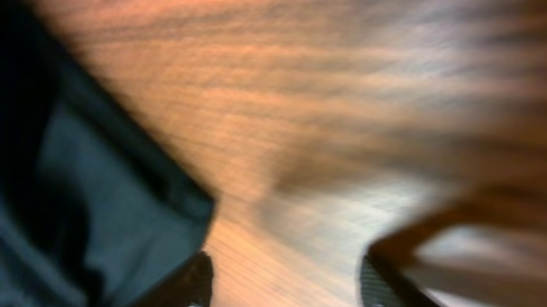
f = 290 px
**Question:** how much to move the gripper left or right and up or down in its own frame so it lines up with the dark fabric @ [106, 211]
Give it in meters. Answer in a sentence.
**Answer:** You'd move 0.106 m to the left and 0.027 m down.

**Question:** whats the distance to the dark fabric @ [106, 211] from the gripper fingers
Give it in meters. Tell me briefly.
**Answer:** Close to 0.130 m.

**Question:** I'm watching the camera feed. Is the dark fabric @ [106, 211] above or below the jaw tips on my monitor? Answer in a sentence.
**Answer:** In the camera image, the dark fabric @ [106, 211] is above the jaw tips.

